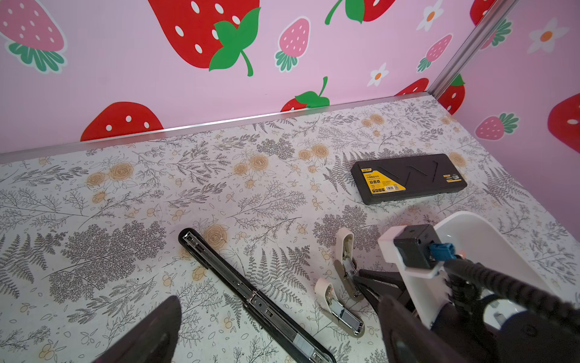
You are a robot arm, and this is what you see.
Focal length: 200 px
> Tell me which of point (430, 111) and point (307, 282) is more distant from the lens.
point (430, 111)
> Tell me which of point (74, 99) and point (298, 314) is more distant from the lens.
point (74, 99)
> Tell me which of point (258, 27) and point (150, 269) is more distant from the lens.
point (258, 27)
